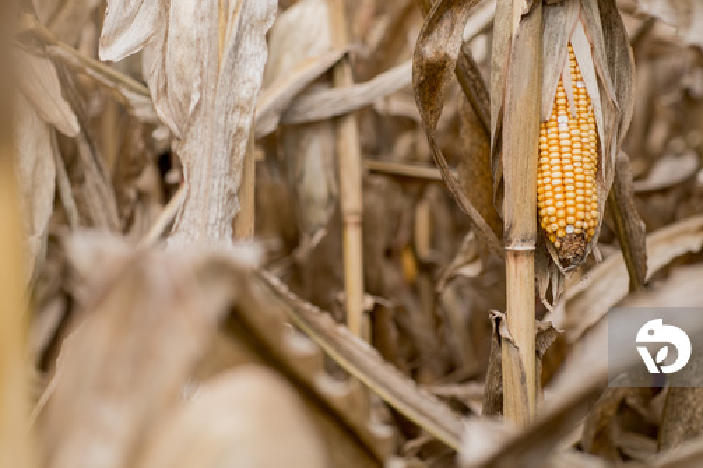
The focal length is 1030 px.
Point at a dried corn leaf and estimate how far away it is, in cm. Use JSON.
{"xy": [443, 64], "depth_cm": 81.7}
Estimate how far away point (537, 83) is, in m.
0.76
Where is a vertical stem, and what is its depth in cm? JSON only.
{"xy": [520, 194], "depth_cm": 75.6}
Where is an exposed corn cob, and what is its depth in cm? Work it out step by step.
Pixel: (568, 166)
Edges: (568, 264), (570, 46)
Size in the image = √((570 - 568)² + (264 - 46)²) = 218 px
Real size ≈ 16.0 cm
Depth = focal length × real size / size in the image = 1030 × 16.0 / 218 = 75.6 cm
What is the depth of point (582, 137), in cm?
76.5
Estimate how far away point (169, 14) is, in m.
0.80
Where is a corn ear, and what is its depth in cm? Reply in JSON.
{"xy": [573, 132], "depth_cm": 76.3}
